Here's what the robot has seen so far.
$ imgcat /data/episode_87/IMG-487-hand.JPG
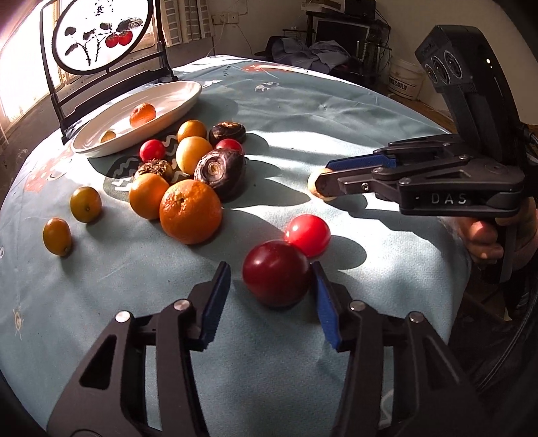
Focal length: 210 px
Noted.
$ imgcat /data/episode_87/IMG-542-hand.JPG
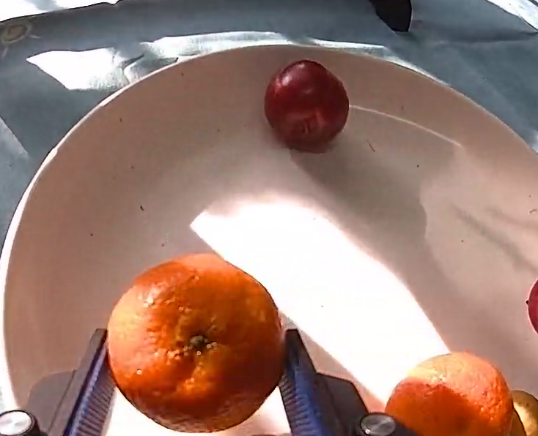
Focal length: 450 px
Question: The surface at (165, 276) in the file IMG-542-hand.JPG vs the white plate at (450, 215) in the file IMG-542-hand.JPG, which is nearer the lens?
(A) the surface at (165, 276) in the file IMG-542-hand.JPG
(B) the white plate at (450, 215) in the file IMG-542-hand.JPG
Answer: A

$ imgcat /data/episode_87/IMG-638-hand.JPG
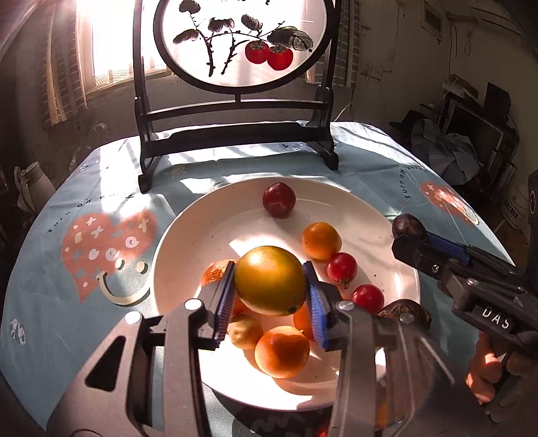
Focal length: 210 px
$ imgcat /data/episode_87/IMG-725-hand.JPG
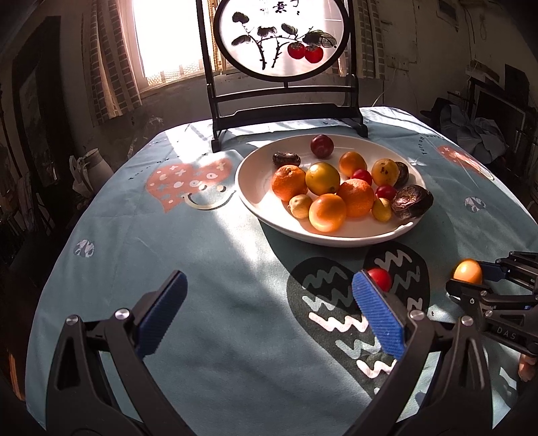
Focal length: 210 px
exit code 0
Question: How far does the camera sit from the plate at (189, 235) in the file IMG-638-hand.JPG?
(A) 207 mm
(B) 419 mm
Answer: A

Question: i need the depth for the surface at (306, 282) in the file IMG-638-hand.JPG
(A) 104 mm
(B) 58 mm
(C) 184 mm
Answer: A

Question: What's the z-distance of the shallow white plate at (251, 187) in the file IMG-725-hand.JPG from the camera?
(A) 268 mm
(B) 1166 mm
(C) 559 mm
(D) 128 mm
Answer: A

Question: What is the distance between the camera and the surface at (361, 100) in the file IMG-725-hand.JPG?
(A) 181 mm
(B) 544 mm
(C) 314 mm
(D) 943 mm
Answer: D

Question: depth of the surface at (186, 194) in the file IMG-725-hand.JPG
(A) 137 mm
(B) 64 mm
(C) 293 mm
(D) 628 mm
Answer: C

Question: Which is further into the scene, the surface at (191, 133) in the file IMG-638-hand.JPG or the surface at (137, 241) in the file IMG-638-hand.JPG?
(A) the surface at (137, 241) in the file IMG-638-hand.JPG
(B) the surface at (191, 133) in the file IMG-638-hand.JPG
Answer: B

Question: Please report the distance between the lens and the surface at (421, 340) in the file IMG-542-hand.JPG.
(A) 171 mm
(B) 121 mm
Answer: A

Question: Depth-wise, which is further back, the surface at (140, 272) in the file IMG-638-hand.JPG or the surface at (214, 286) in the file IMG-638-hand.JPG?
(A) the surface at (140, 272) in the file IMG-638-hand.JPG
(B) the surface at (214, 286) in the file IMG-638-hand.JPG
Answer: A

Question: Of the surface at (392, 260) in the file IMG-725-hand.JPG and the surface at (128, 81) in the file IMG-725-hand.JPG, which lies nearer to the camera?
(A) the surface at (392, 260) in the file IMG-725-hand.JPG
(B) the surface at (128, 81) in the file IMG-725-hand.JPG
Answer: A

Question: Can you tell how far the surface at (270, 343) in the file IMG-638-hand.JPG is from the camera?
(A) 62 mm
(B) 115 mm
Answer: B

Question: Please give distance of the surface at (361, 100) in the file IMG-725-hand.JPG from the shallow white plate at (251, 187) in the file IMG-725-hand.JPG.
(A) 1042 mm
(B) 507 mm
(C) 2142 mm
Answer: A

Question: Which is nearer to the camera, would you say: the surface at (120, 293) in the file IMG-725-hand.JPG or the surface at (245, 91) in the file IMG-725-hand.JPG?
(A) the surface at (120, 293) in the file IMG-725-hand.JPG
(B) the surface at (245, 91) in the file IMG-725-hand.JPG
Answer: A

